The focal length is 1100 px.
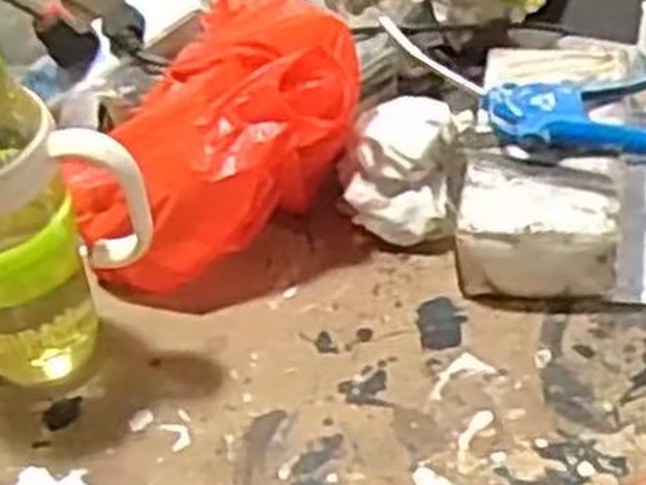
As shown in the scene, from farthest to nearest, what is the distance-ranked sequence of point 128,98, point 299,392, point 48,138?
point 128,98
point 299,392
point 48,138

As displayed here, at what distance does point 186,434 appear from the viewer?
0.66 m

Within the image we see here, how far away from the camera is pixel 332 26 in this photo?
0.72 metres

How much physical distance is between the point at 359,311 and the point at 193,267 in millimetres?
113

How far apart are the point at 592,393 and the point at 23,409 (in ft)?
1.15

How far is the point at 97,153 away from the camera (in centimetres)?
61.0

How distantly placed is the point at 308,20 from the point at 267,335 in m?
0.21

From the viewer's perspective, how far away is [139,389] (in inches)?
27.07

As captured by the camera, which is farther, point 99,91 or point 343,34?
point 99,91

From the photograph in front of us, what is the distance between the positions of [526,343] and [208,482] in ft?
0.69

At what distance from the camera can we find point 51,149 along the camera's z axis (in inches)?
23.61

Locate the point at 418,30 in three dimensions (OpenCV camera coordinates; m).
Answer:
(0.072, -0.160, 0.842)

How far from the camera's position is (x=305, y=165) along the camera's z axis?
741mm

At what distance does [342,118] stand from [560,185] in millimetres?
147

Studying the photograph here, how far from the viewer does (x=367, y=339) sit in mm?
693

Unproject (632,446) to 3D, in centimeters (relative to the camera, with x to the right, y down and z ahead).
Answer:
(17.2, 11.3, 61.1)

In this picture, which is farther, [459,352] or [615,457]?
[459,352]

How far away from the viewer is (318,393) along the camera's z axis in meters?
0.67

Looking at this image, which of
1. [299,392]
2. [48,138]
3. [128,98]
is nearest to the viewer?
[48,138]

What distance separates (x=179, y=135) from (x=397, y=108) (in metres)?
0.15

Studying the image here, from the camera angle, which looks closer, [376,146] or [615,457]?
[615,457]

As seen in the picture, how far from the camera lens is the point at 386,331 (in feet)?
2.29

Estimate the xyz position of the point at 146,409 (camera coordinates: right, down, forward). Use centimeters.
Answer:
(-10.9, 10.3, 67.3)
